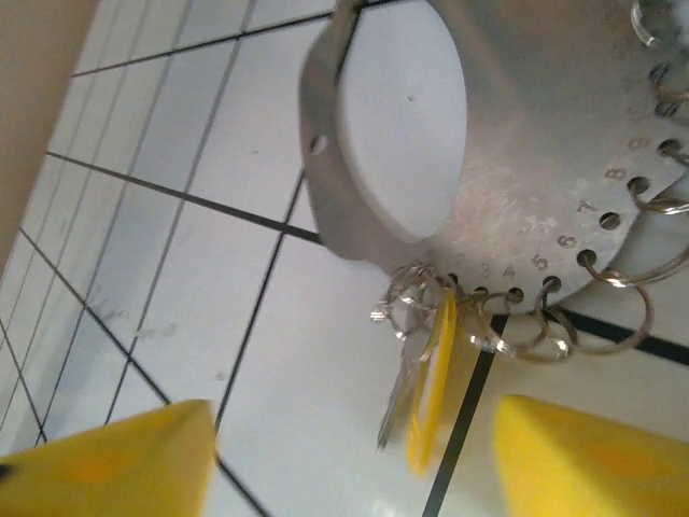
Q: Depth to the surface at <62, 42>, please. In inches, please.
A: Roughly 21.5 inches from the viewpoint.
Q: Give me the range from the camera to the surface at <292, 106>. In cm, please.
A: Close to 19.7 centimeters.
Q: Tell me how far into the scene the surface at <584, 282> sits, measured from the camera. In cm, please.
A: It's 10.0 centimeters away.
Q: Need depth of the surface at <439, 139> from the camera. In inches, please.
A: Close to 5.4 inches.
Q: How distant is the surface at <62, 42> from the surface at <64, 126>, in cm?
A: They're about 14.0 centimeters apart.
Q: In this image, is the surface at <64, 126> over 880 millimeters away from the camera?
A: No
